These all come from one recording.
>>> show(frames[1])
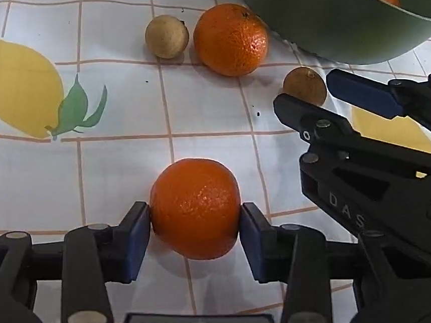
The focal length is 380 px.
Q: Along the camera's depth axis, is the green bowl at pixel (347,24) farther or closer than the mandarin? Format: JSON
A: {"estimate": "farther"}
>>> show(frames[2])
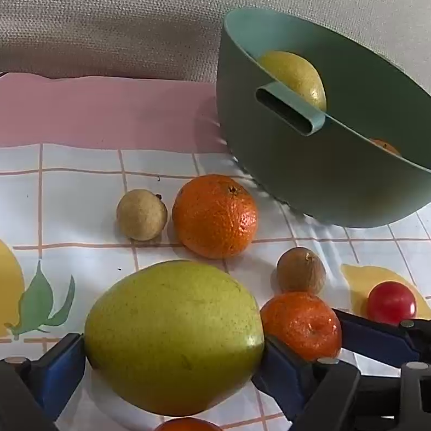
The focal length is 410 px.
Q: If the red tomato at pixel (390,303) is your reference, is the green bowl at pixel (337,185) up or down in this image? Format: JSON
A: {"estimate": "up"}
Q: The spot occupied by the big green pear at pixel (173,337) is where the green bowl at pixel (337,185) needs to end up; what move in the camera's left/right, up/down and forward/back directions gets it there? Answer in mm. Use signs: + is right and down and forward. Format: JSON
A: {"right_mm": -84, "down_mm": 57, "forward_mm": -80}
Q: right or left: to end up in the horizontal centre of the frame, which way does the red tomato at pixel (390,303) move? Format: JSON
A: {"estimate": "left"}
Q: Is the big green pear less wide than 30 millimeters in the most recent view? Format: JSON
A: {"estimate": false}
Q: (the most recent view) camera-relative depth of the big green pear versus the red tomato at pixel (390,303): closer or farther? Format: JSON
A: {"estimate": "closer"}
